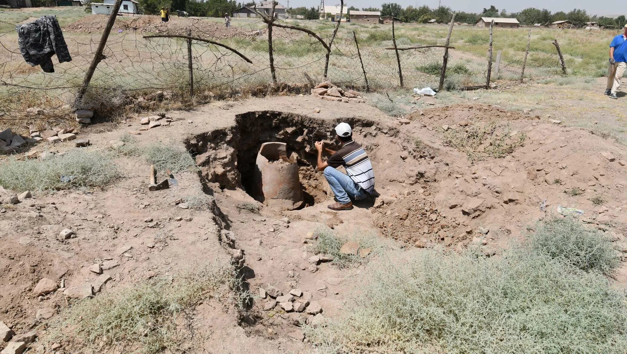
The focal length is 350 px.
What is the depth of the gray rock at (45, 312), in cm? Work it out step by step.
Edge pixels: (36, 313), (56, 312)
Real size ≈ 13.3 cm
Size in pixels = √((56 − 36)² + (313 − 312)²) = 20 px
Depth = focal length × real size ÷ size in pixels = 350 × 13.3 ÷ 20 = 232.8 cm
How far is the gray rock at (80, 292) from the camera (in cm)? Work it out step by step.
Edge pixels: (64, 294), (92, 288)
Real size ≈ 20.7 cm
Size in pixels = √((92 − 64)² + (294 − 288)²) = 29 px
Depth = focal length × real size ÷ size in pixels = 350 × 20.7 ÷ 29 = 249.8 cm
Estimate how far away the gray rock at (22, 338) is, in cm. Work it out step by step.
Edge pixels: (11, 340), (36, 334)
Real size ≈ 15.8 cm
Size in pixels = √((36 − 11)² + (340 − 334)²) = 26 px
Depth = focal length × real size ÷ size in pixels = 350 × 15.8 ÷ 26 = 212.7 cm
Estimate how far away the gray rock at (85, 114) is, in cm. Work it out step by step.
Edge pixels: (75, 113), (93, 114)
Real size ≈ 30.1 cm
Size in pixels = √((93 − 75)² + (114 − 113)²) = 18 px
Depth = focal length × real size ÷ size in pixels = 350 × 30.1 ÷ 18 = 585.3 cm
